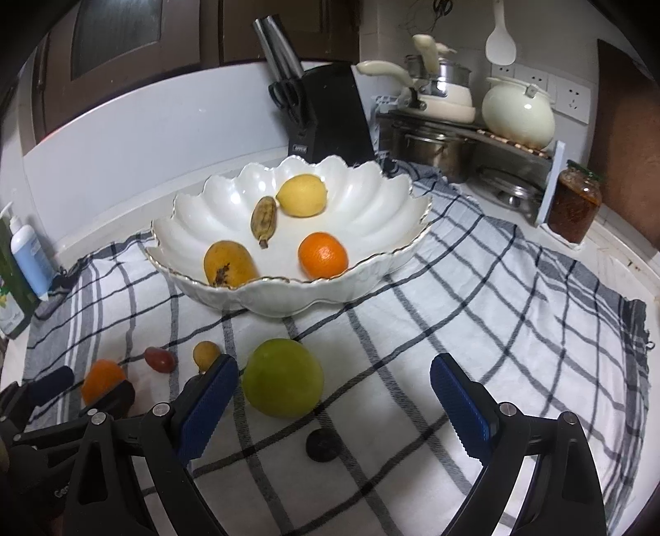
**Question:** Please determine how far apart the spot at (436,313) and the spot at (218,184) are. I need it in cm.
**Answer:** Around 31.0 cm.

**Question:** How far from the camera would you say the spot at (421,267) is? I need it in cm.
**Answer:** Its depth is about 25.8 cm.

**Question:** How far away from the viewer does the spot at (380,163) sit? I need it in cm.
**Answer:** Approximately 42.3 cm.

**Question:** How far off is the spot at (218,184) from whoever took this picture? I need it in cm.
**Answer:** I'd estimate 30.4 cm.

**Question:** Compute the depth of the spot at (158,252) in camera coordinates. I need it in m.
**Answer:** Roughly 0.183 m from the viewpoint.

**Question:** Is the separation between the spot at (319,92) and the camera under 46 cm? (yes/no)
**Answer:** Yes

